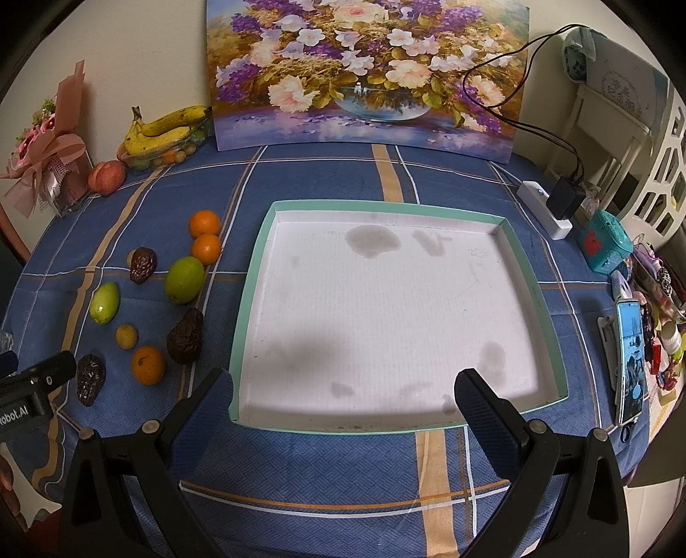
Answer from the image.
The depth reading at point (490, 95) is 32.4 centimeters.
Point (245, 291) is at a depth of 21.8 centimeters.
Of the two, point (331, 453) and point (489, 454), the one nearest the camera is point (489, 454).
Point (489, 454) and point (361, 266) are 21.8 centimeters apart.
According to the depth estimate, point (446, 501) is 14.7 centimeters from the camera.
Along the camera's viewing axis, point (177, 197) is 33.3 centimeters out.
